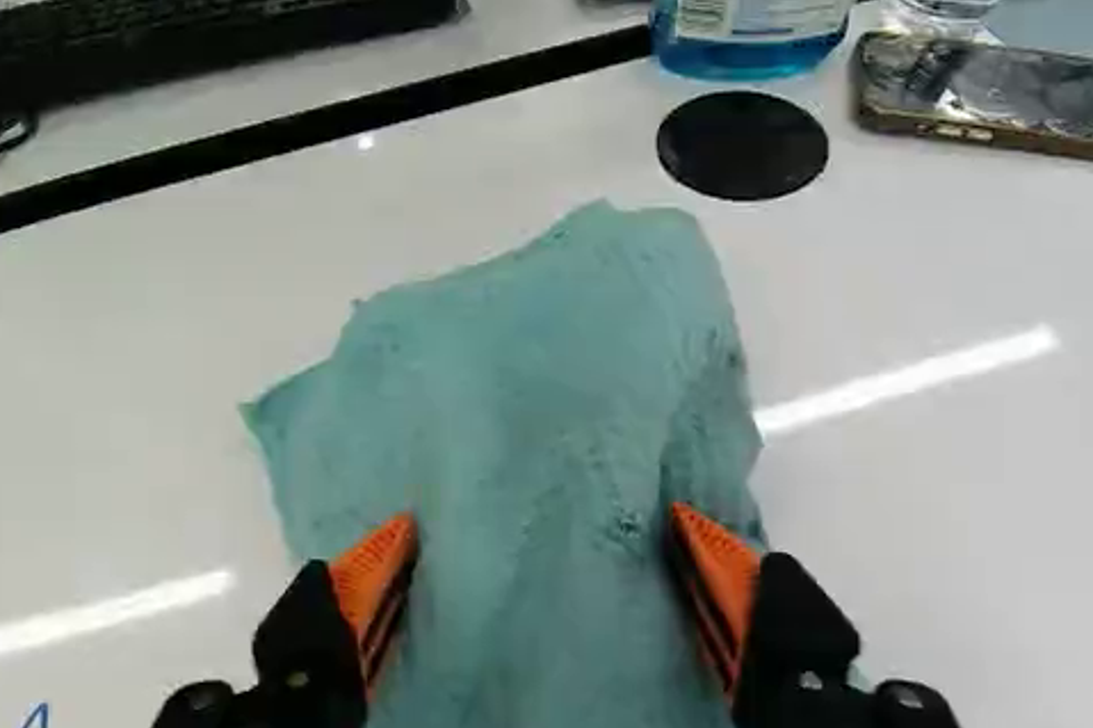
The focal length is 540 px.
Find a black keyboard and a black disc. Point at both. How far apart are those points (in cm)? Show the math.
Black keyboard: at (185, 21), depth ≈ 33.6 cm
Black disc: at (738, 147), depth ≈ 29.2 cm
Difference in the image plane ≈ 34.4 cm
Depth difference = 33.6 - 29.2 = 4.4 cm
Total distance = √(difference in the image plane² + depth difference²) = √(34.4² + 4.4²) = 34.7 cm
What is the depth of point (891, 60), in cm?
29.9
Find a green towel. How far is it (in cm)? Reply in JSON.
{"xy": [530, 398], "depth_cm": 18.7}
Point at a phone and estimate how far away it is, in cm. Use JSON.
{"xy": [1032, 101], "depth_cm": 27.8}
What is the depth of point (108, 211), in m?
0.31
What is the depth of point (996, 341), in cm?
22.8
